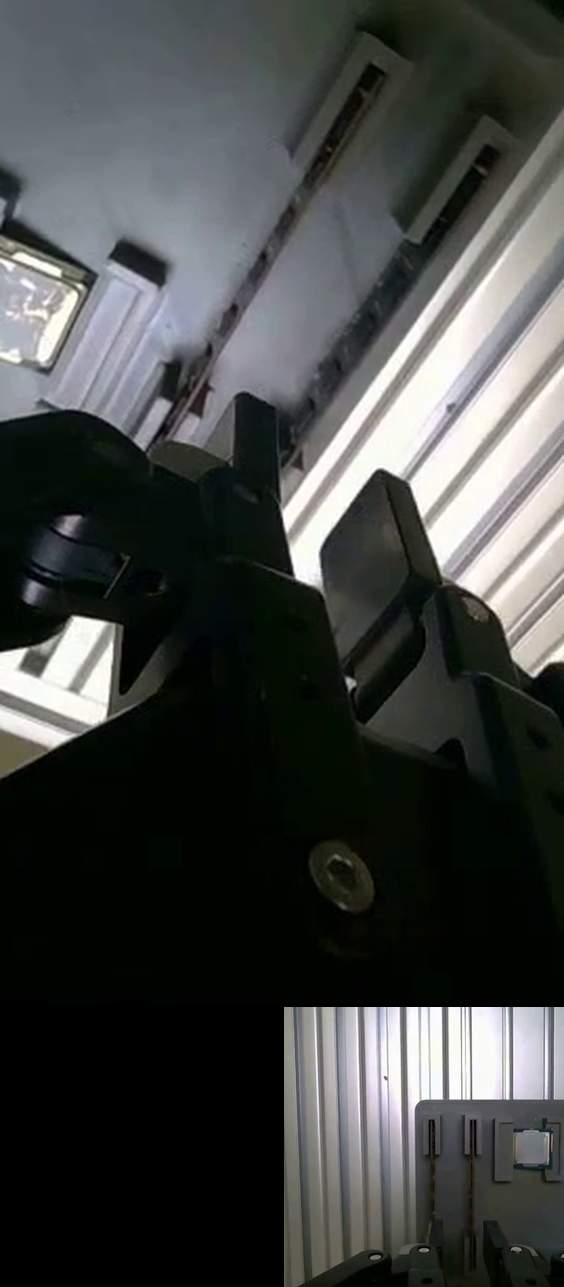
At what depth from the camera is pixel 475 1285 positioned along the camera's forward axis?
0.274 metres

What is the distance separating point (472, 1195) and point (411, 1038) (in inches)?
6.22

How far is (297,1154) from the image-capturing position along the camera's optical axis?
286 mm

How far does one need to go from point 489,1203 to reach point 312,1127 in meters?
0.184

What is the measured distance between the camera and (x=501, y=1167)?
25.9cm

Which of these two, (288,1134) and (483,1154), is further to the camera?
(288,1134)

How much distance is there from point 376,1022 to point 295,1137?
13.4 centimetres

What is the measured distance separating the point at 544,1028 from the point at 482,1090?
83 mm

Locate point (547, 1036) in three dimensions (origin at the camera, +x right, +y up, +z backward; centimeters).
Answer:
(11.7, 10.4, -26.7)

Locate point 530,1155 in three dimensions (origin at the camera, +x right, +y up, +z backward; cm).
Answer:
(9.7, -0.8, -25.8)

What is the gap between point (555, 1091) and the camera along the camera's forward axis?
0.880ft

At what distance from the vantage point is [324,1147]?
0.937 feet

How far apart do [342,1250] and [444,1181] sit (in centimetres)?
12.3

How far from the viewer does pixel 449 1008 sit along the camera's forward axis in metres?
0.271

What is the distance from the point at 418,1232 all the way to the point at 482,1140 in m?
0.107

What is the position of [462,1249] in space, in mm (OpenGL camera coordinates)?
(37, -97, -272)

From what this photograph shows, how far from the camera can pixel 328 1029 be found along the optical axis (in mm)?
279

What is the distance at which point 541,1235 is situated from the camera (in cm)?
26.8

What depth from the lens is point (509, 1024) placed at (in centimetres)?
26.9
